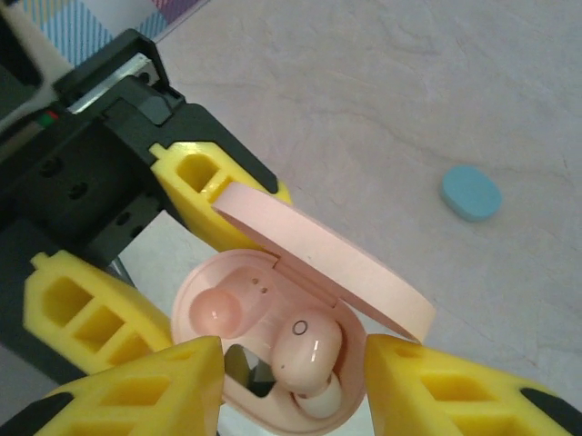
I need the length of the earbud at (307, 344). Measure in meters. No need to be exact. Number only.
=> 0.03
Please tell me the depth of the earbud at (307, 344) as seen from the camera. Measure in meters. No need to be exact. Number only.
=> 0.09
